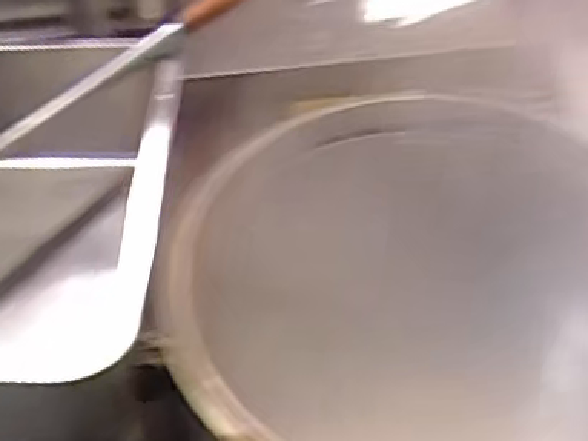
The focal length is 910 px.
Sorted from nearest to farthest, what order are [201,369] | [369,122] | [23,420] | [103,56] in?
[23,420], [201,369], [103,56], [369,122]

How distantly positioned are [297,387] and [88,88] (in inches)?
15.77

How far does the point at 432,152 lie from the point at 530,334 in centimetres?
22.8

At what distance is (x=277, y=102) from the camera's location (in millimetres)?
1116

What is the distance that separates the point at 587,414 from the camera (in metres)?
1.013

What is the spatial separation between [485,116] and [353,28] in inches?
7.81

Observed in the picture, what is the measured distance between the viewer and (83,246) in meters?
1.112

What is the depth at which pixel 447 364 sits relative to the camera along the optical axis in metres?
1.043

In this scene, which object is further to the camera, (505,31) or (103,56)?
(505,31)

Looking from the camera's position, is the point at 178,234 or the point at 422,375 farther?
the point at 422,375

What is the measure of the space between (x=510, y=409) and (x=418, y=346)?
4.69 inches

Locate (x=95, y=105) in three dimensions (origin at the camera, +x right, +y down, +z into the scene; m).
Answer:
(-0.213, -0.124, 0.970)

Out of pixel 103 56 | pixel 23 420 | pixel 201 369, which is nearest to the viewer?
pixel 23 420

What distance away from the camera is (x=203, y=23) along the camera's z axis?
929 millimetres

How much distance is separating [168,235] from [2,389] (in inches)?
10.45

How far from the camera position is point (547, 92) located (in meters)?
1.218

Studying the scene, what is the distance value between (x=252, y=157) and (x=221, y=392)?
12.83 inches

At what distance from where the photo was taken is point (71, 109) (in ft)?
3.174

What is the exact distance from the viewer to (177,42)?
930mm

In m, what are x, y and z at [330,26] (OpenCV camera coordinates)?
(0.043, -0.234, 1.122)

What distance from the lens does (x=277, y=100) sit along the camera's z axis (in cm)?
111.4

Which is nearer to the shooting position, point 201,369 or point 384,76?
point 201,369

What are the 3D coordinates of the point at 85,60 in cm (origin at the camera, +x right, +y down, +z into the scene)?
(-22.5, -17.2, 97.3)
